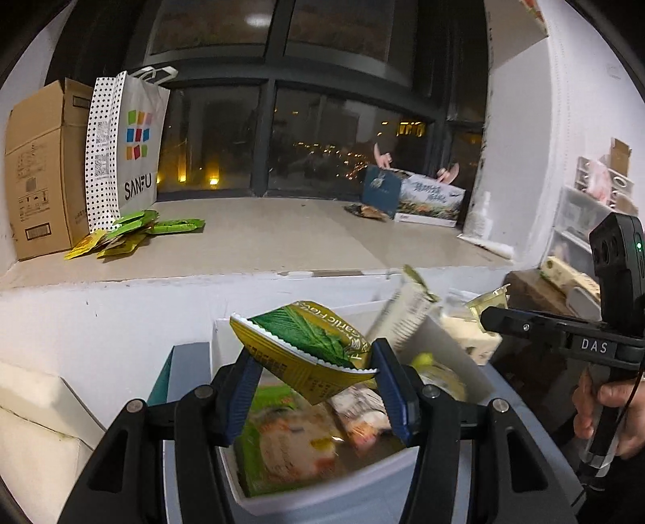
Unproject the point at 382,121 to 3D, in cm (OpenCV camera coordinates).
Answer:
(25.1, -61.1, 80.2)

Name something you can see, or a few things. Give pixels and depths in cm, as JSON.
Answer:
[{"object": "green-yellow snack packet", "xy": [306, 347], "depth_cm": 9.7}, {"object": "pale sill", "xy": [262, 241], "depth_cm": 46.7}, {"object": "SANFU bag", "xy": [129, 141], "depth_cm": 41.8}]

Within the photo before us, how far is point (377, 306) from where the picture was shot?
0.348m

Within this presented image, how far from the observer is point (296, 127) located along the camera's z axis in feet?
2.433

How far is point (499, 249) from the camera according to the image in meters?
0.633

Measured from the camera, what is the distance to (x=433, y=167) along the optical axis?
3.038 feet

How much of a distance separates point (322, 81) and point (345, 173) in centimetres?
36.4

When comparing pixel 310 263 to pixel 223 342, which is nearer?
pixel 223 342

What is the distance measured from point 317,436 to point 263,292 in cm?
22.5

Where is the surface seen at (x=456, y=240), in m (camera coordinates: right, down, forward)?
(0.435, -0.123, 0.686)

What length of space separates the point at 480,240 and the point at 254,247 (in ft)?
2.277

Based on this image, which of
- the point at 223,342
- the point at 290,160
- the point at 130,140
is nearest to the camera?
the point at 223,342

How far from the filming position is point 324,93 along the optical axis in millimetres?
694

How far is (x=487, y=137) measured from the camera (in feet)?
2.066

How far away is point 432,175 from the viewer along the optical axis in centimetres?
94.0

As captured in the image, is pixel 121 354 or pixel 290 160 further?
pixel 290 160

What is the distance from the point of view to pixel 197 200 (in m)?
0.705

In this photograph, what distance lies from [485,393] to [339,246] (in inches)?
14.69
